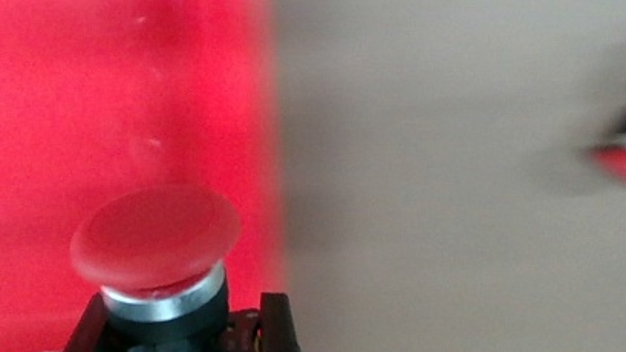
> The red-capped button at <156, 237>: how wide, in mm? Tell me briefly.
The red-capped button at <156, 237> is roughly 39 mm across.
